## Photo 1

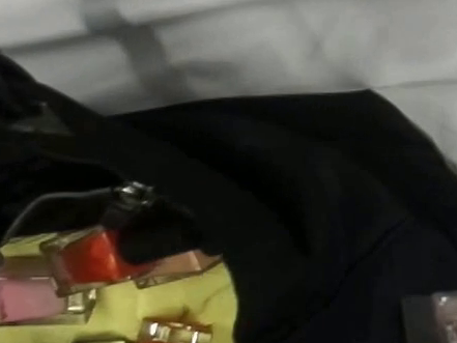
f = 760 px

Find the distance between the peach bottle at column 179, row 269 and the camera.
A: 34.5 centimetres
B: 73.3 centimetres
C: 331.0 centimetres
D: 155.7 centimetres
A
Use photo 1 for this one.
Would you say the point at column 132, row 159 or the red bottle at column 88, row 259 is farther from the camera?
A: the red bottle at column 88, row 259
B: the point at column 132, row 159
A
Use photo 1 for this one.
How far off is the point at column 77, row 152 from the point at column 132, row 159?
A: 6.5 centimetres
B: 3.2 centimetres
B
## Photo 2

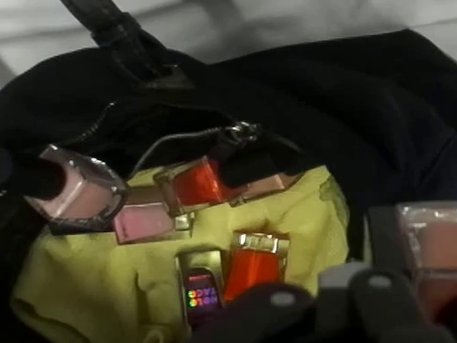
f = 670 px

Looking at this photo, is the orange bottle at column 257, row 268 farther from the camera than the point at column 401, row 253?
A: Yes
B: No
A
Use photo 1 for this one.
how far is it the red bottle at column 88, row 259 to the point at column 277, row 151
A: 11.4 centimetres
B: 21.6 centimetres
A
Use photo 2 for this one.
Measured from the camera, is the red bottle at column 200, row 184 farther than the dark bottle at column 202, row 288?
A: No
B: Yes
A
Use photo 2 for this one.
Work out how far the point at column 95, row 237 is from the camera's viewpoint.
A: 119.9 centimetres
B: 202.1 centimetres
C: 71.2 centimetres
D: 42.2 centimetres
D
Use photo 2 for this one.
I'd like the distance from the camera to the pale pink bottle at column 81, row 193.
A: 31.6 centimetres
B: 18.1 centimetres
A
